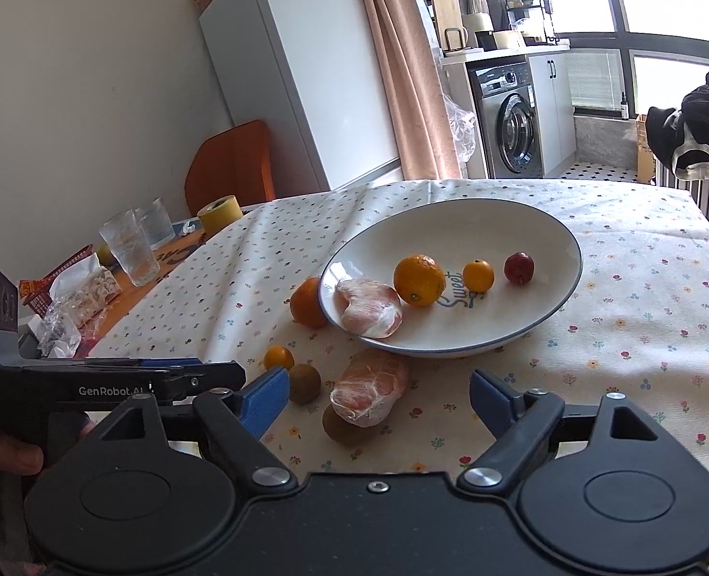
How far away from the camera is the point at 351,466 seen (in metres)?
0.191

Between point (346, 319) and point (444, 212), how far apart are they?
0.178 metres

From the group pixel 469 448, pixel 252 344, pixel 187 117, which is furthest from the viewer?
pixel 187 117

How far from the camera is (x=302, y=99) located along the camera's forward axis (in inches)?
37.80

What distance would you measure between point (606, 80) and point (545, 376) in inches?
110.16

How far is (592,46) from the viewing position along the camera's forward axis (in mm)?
1692

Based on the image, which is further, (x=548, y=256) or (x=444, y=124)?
(x=444, y=124)

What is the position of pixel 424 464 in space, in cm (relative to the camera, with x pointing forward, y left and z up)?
(17.9, -3.7, -9.7)

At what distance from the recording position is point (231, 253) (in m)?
0.516

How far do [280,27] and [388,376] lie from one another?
1.053 m

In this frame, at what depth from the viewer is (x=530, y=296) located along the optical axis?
0.246 meters

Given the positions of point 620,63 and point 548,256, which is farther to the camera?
point 620,63

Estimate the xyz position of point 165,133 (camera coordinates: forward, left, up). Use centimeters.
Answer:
(118.6, 75.1, 59.9)

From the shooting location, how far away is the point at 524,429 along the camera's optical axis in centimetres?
7.0

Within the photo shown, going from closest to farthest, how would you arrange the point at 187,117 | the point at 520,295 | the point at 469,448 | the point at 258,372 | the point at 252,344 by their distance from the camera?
the point at 469,448, the point at 520,295, the point at 258,372, the point at 252,344, the point at 187,117

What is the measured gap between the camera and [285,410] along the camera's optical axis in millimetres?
242

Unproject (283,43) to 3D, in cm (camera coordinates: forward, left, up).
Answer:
(86.1, 21.8, 70.8)

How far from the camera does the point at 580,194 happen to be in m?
0.367

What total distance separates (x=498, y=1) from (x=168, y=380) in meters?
3.009

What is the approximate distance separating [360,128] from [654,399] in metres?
1.147

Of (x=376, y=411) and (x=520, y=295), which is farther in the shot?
(x=520, y=295)

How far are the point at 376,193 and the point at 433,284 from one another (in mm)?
285

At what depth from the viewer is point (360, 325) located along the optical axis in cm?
22.3
